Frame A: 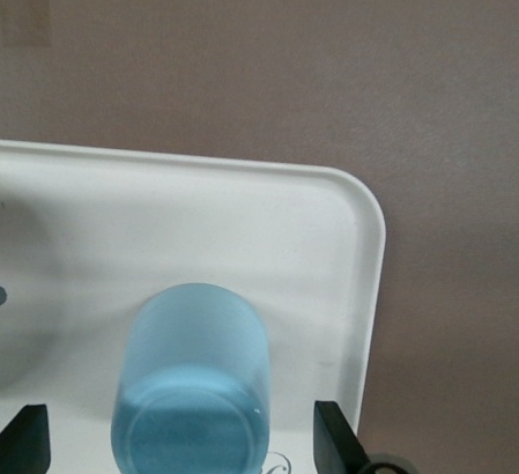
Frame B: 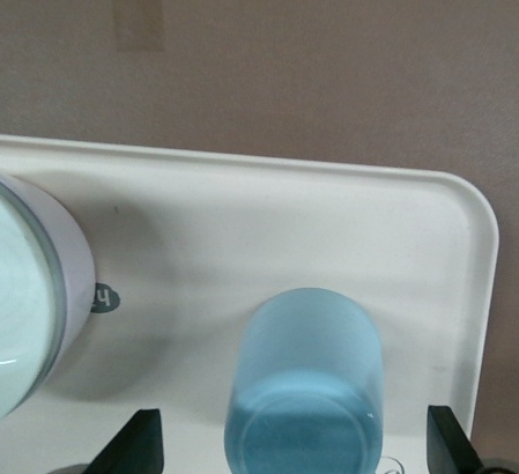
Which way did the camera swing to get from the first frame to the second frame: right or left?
left
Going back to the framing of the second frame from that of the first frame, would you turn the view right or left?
left
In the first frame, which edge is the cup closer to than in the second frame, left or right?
left
